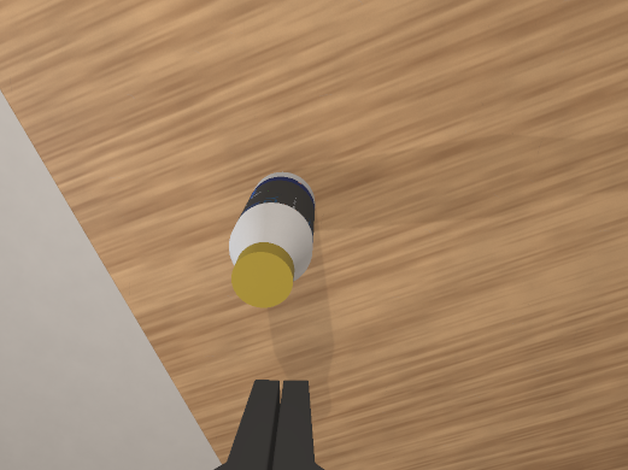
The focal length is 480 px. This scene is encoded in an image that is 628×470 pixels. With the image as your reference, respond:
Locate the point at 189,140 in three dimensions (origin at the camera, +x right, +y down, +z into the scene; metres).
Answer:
(-0.088, -0.067, 0.343)

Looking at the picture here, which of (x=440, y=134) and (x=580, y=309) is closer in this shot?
(x=440, y=134)

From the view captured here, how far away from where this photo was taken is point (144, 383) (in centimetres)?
119.7

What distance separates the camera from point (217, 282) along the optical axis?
1.248 feet

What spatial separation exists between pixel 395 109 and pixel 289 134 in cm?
7.5

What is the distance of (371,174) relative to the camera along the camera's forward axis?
0.349 m

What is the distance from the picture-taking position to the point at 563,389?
41.0 centimetres

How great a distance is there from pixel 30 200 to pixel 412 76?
981 mm

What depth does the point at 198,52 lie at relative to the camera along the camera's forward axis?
323mm

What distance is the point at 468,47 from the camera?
1.048ft

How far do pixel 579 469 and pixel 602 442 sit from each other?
0.117 ft

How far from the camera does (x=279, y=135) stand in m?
0.341

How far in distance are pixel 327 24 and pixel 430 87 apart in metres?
0.080

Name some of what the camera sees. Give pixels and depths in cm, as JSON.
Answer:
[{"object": "bottle", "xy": [273, 240], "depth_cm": 24.4}]

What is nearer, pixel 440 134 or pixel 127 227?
pixel 440 134

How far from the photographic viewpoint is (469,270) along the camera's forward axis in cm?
37.3

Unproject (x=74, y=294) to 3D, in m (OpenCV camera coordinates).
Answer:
(-0.559, 0.140, 1.114)
